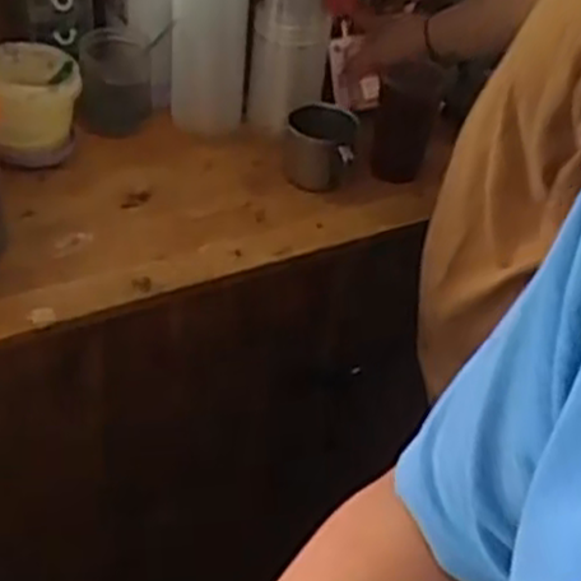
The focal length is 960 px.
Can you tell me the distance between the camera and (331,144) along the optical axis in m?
1.124

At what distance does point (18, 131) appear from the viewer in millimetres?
1090

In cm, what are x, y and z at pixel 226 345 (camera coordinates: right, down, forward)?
(-7.3, 6.2, 107.0)

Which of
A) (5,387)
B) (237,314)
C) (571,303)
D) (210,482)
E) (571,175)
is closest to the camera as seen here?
(571,303)

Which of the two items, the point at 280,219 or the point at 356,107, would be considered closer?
the point at 280,219

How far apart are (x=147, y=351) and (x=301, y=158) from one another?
29.5 centimetres

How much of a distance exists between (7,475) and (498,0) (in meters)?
0.736

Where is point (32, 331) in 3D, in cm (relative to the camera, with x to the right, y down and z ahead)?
(-25.3, 4.1, 92.1)

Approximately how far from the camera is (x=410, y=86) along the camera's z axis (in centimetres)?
112.2

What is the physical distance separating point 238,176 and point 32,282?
0.290 m

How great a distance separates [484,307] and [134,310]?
1.195 feet

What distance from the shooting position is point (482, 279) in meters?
0.794

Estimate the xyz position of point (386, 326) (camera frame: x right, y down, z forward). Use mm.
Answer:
(113, 43, 1149)

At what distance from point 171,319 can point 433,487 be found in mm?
653

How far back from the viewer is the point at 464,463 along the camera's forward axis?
1.200 ft

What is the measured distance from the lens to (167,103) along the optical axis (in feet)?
4.063

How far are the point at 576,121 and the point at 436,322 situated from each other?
0.932 ft

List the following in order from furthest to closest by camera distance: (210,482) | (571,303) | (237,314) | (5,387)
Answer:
1. (210,482)
2. (237,314)
3. (5,387)
4. (571,303)

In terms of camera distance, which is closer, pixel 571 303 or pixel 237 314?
pixel 571 303

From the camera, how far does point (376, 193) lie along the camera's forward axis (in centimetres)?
115.1

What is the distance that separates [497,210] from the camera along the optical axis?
0.751 metres

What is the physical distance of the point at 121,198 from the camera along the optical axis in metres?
1.093

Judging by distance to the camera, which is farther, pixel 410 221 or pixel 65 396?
pixel 410 221
